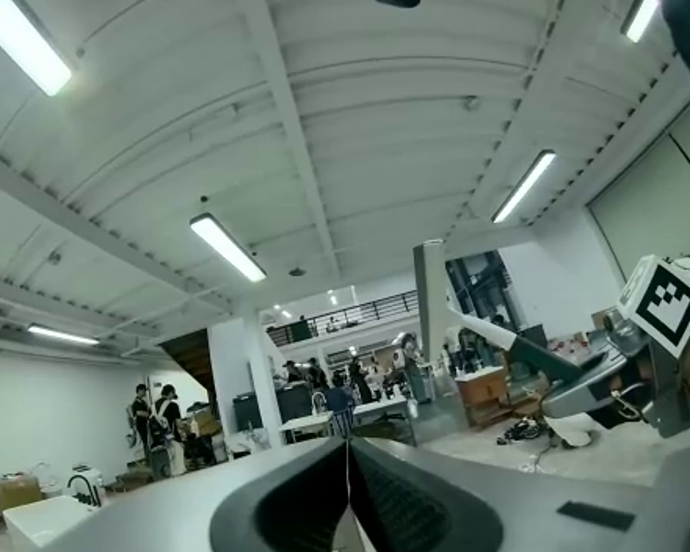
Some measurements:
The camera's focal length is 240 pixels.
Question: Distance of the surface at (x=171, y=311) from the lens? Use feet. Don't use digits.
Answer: Eleven feet

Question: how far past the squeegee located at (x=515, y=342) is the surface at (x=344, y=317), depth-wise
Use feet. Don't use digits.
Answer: Sixteen feet

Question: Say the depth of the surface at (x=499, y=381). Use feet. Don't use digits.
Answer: Nine feet

